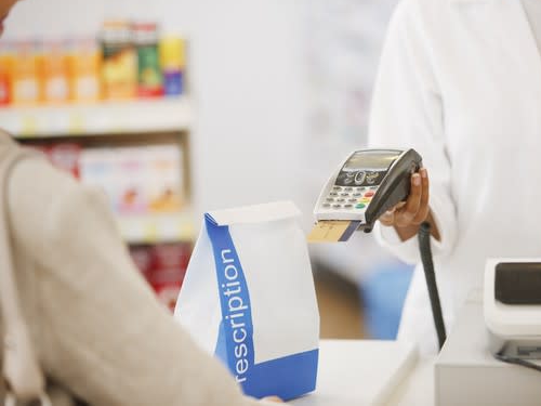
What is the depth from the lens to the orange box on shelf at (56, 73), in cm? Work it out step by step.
Opposite edges: (56, 42), (56, 104)
Actual size parallel to the image plane: about 27.6 cm
Size in pixels = 104 - 42 = 62 px
Focal length: about 940 px
Depth = focal length * actual size / size in pixels = 940 * 27.6 / 62 = 418.5 cm
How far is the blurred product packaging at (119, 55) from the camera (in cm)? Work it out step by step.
Opposite edges: (116, 20), (121, 100)
Actual size parallel to the image plane: about 35.2 cm
Size in pixels = sqrt((121 - 116)^2 + (100 - 20)^2) = 80 px
Depth = focal length * actual size / size in pixels = 940 * 35.2 / 80 = 413.6 cm
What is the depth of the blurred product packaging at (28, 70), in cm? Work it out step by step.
Opposite edges: (25, 41), (26, 105)
Actual size parallel to the image plane: about 28.5 cm
Size in pixels = sqrt((26 - 25)^2 + (105 - 41)^2) = 64 px
Depth = focal length * actual size / size in pixels = 940 * 28.5 / 64 = 418.6 cm
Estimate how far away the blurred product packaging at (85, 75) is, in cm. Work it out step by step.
Opposite edges: (83, 39), (86, 103)
Actual size parallel to the image plane: about 28.3 cm
Size in pixels = sqrt((86 - 83)^2 + (103 - 39)^2) = 64 px
Depth = focal length * actual size / size in pixels = 940 * 28.3 / 64 = 415.7 cm
